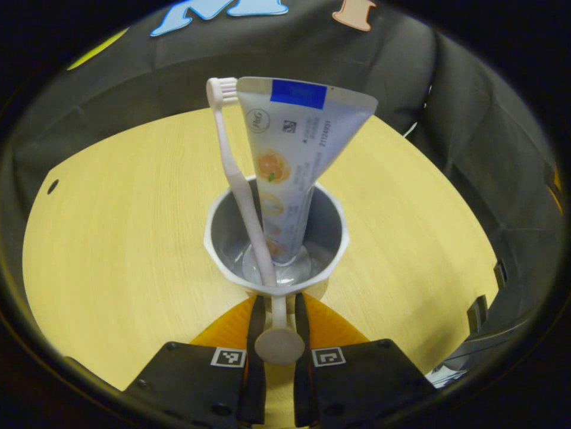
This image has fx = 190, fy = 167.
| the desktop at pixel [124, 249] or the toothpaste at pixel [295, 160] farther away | desktop |
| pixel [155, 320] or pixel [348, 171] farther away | pixel [348, 171] |
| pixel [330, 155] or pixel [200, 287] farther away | pixel [200, 287] |
